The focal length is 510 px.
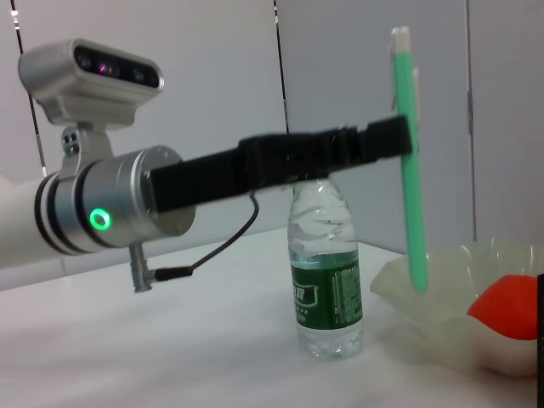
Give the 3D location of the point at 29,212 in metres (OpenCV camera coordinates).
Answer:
(-0.147, 0.005, 0.307)

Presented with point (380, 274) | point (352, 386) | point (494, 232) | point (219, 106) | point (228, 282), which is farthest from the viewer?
point (219, 106)

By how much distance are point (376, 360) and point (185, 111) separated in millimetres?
547

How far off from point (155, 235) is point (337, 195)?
0.600 ft

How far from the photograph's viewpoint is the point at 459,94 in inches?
22.75

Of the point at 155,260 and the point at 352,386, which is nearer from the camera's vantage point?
the point at 352,386

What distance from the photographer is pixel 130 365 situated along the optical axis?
47.1 cm

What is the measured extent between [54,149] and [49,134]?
0.022 m

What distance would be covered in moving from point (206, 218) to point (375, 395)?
54.3 centimetres

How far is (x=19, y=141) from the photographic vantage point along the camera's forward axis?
74.4 centimetres

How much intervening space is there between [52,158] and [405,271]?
0.544m

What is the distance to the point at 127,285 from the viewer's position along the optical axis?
702 millimetres

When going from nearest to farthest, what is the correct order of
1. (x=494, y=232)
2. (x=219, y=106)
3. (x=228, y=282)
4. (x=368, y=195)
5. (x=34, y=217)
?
(x=34, y=217)
(x=494, y=232)
(x=228, y=282)
(x=368, y=195)
(x=219, y=106)

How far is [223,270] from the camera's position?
2.378 feet

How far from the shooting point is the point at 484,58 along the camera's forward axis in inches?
21.29

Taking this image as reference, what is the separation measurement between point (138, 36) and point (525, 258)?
62.1 cm

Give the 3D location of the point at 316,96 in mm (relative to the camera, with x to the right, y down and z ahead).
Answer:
(62, -174, 825)

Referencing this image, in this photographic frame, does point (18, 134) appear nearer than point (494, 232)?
No

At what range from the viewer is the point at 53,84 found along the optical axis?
294mm

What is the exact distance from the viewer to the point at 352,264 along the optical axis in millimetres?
427

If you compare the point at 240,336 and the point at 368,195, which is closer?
the point at 240,336

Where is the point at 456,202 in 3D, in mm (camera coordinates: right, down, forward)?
(211, -3, 610)

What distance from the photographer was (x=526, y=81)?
504 mm
